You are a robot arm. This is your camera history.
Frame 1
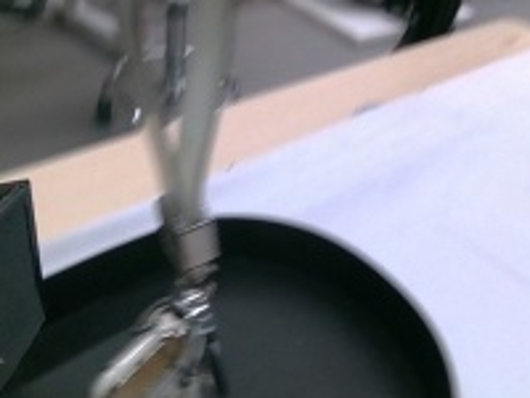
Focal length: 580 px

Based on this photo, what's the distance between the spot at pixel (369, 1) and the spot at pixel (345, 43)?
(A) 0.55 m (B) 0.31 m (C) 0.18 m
(B) 0.31 m
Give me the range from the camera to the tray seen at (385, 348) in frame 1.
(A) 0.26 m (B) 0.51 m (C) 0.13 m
(A) 0.26 m
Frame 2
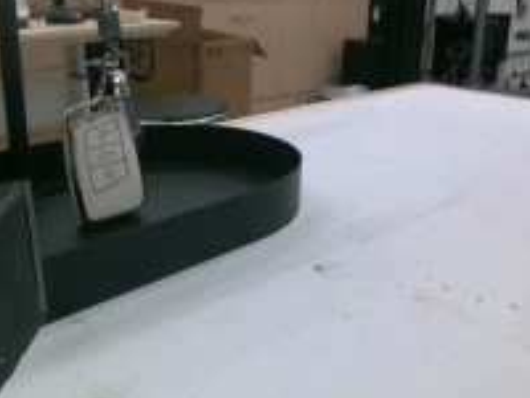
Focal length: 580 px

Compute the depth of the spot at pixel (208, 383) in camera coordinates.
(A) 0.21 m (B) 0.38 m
(A) 0.21 m
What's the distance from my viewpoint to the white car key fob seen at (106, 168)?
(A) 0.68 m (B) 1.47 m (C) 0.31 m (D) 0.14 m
(C) 0.31 m
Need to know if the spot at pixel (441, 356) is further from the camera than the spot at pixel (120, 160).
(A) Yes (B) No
(B) No
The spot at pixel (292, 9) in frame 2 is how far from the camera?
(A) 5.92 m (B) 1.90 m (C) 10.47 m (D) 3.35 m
(D) 3.35 m
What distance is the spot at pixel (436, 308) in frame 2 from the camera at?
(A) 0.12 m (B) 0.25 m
(B) 0.25 m
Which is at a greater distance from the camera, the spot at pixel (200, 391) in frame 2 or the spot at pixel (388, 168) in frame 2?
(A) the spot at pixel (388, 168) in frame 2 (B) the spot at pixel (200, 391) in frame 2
(A) the spot at pixel (388, 168) in frame 2
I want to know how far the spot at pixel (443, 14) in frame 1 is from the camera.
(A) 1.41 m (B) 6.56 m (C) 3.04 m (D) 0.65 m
(A) 1.41 m
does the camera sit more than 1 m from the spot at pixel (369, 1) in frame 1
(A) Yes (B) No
(A) Yes
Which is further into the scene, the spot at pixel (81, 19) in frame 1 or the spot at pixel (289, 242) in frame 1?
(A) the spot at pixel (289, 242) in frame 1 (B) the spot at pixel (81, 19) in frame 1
(B) the spot at pixel (81, 19) in frame 1
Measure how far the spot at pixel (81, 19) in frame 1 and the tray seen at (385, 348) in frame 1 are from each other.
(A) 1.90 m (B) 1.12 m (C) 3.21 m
(A) 1.90 m
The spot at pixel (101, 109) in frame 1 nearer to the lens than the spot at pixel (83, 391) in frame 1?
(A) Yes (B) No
(B) No
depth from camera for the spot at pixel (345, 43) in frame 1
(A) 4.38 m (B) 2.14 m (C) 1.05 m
(B) 2.14 m
